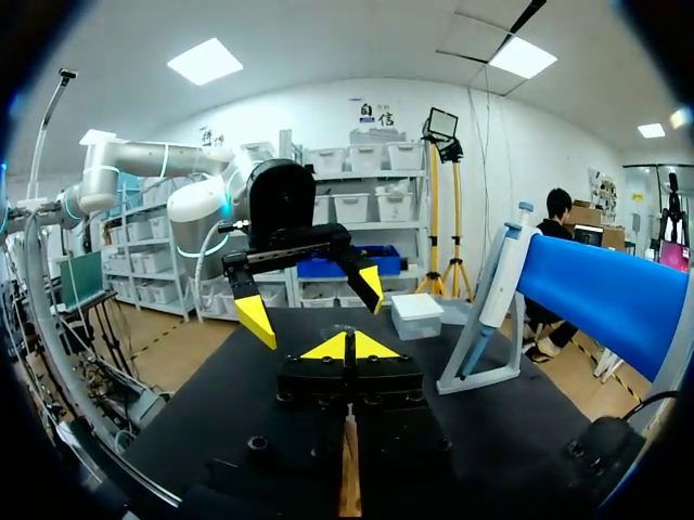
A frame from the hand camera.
In reality, the white box at <352, 205> is 0.8 ft wide.
In this image, the depth of the white box at <352, 205> is roughly 5.9 ft.
